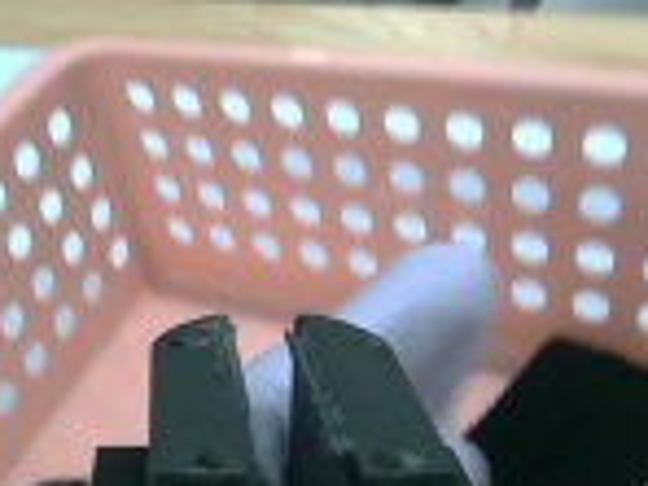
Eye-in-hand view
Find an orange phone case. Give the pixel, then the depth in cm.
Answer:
This image doesn't seem to have an orange phone case in it.
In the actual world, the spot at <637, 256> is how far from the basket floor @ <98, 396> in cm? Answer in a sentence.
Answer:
distance from the spot at <637, 256> to the basket floor @ <98, 396> is roughly 14.7 centimeters
